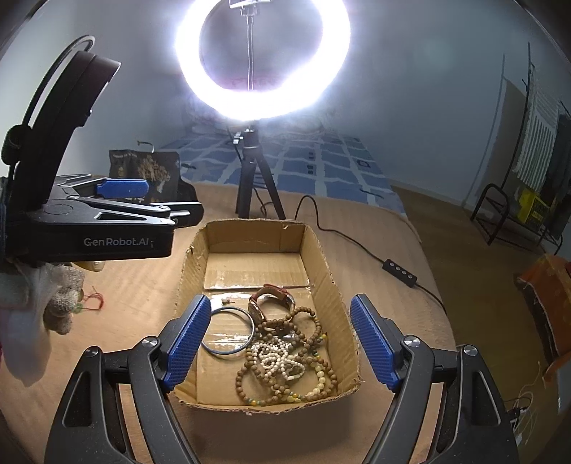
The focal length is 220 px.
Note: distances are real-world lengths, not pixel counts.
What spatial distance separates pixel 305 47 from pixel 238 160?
577mm

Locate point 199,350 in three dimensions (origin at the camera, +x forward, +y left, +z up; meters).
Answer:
(0.218, 0.099, -0.138)

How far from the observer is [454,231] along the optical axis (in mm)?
1176

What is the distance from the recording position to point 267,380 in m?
0.188

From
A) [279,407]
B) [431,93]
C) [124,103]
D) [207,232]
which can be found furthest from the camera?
[431,93]

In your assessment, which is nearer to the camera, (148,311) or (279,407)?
(279,407)

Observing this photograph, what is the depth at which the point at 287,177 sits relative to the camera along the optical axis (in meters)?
0.666

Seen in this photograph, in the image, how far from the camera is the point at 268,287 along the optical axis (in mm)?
284

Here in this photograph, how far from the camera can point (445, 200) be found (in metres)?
1.566

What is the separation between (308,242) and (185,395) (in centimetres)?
26.8

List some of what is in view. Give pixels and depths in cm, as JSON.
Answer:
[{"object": "jewelry", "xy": [285, 353], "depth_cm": 21.9}, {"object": "cardboard box", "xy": [332, 287], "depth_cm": 25.8}]

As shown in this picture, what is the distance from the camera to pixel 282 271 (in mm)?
337

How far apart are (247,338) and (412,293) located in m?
0.280

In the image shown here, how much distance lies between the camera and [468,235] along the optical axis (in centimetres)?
117.0

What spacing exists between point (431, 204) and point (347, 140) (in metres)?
0.866

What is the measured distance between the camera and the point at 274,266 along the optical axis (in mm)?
346

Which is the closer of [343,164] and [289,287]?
[289,287]

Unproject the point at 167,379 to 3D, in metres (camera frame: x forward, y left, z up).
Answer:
(0.060, 0.043, -0.054)
